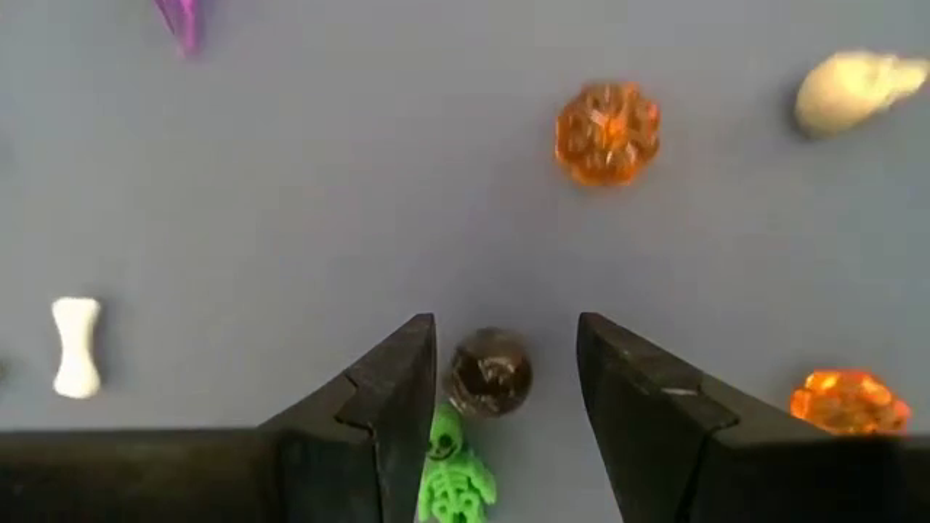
**Question:** Which way must the green skeleton move to reach the white bone, left or right?
Options: right | left
**Answer:** left

**Question:** Going by the photo, to move the orange pumpkin to where the white bone is, would you go right or left?
Options: right | left
**Answer:** left

**Question:** The white bone is where the dark round trinket has to end up. Which way does it move, left or right?
Options: left | right
**Answer:** left

**Question:** Compared with the orange pumpkin, is the dark round trinket down or up in the picture?
Options: down | up
**Answer:** down

**Question:** Tell me whether the orange pumpkin needs to go down or up in the image to reach the green skeleton.
Options: down | up
**Answer:** down

**Question:** Fingers open to 1.8 in. Is the orange pumpkin narrow enough for them?
Options: Yes | No
**Answer:** Yes

